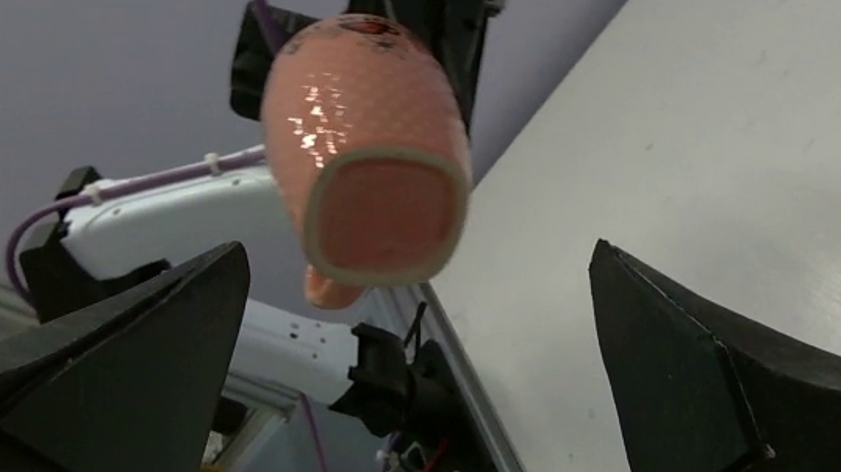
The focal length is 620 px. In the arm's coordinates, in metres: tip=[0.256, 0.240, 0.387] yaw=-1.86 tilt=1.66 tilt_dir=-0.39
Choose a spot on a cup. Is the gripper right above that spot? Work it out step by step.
Cup: pixel (366, 136)
Where the gripper would land: below the image
Gap right in the image ≈ 0.006 m
Gap up in the image ≈ 0.022 m
Image right, in the arm's axes = (cos(yaw), sin(yaw)) = (cos(-1.86), sin(-1.86)) = (-0.285, -0.958)
Image up, in the arm's axes = (-sin(yaw), cos(yaw)) = (0.958, -0.285)
Move = gap right × image right + gap up × image up = 0.006 × (-0.285, -0.958) + 0.022 × (0.958, -0.285) = (0.019, -0.012) m
Goal = tip + move = (0.256, 0.240) + (0.019, -0.012) = (0.275, 0.228) m
Length of the move = √(0.019² + (-0.012)²) = 0.022 m
Lined up (within 0.02 m)? 0.022 ≥ 0.02, so no
